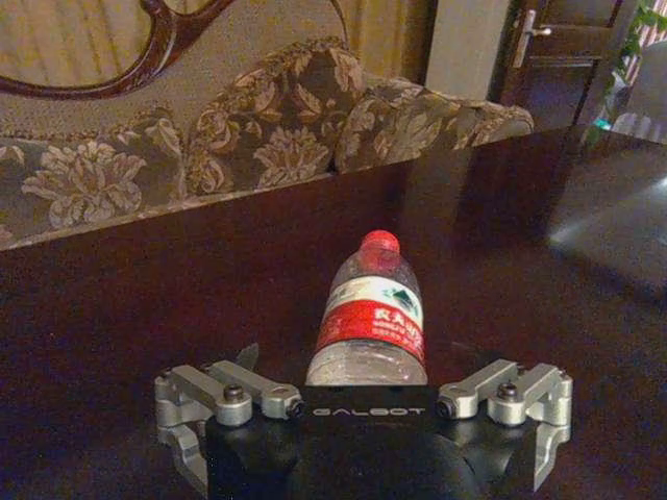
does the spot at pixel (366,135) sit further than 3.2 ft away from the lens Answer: Yes
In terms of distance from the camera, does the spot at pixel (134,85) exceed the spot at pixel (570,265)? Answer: Yes
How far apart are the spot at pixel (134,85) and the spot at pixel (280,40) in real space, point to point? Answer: 1.8 ft
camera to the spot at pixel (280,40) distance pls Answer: 4.9 ft
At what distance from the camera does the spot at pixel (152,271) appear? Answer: 1.1 ft
